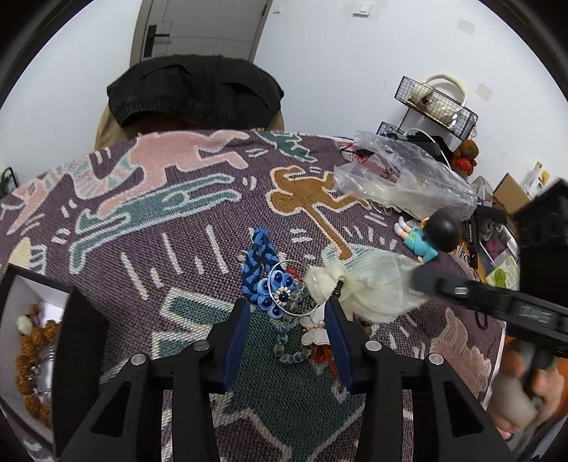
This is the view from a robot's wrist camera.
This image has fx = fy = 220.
Operator: how far away is the spot at <336, 70> from the camera in this shot
Robot: 77.1 cm
Operator: how far away is the spot at <210, 227> from the camera in this shot
Robot: 22.4 cm
Operator: how far away is the spot at <354, 188> from the camera in this shot
Robot: 30.0 cm
Operator: how far away is the spot at <162, 329> from the camera in this shot
Robot: 14.3 cm
Operator: how far away is the spot at <371, 198> from the camera in this shot
Robot: 30.1 cm
